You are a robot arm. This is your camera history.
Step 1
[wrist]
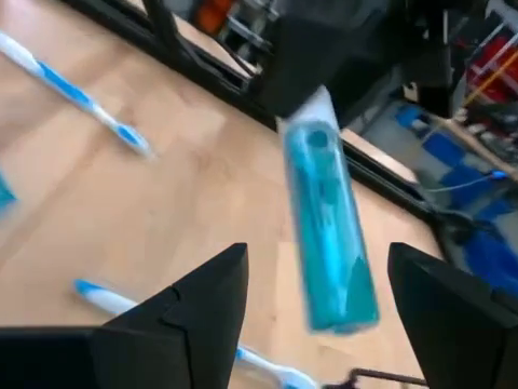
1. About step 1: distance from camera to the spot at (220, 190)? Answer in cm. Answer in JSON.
{"value_cm": 36.1}
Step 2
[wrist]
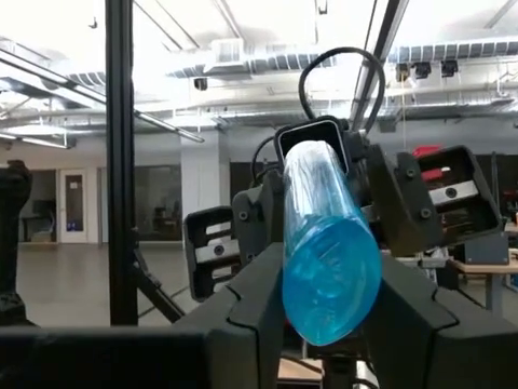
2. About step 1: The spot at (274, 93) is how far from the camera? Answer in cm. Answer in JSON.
{"value_cm": 12.5}
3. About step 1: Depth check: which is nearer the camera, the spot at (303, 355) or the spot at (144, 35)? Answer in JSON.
{"value": "spot at (303, 355)"}
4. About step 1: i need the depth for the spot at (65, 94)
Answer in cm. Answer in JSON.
{"value_cm": 33.3}
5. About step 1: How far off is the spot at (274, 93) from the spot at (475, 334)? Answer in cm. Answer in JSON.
{"value_cm": 9.5}
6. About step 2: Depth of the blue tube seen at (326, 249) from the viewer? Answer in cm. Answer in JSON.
{"value_cm": 7.4}
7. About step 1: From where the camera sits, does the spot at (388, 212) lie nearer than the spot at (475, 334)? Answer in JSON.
{"value": false}
